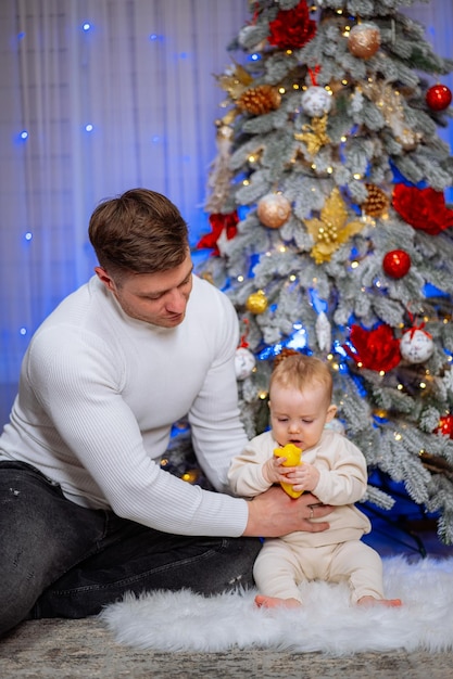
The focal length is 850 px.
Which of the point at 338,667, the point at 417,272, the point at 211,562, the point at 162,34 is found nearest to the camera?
the point at 338,667

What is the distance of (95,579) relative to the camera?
2.18 metres

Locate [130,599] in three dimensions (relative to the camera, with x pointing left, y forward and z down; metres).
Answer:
(0.24, 2.13, 0.65)

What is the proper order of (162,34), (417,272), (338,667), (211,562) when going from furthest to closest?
(162,34) > (417,272) > (211,562) > (338,667)

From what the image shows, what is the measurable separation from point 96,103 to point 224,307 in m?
1.93

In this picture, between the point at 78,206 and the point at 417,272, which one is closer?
the point at 417,272

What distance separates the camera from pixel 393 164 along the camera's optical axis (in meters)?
3.03

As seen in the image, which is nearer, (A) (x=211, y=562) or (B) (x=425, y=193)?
(A) (x=211, y=562)

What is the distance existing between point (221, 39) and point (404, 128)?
128 cm

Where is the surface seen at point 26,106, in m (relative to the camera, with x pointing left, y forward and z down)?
(0.93, 3.93, -1.08)

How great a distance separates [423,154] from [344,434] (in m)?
1.02

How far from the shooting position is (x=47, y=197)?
3.97 metres

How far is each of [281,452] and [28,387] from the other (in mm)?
671

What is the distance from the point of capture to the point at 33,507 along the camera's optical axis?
6.78 ft

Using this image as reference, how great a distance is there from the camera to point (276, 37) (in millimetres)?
2939

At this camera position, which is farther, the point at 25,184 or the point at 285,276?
the point at 25,184

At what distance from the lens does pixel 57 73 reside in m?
3.91

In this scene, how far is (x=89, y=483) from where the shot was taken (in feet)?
7.33

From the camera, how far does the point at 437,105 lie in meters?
2.96

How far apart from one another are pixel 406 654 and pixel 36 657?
0.81 metres

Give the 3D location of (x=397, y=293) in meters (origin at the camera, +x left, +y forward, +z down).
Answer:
(-0.58, 2.89, -0.16)

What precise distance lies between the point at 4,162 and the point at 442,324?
2.22m

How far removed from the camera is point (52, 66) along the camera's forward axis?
391 cm
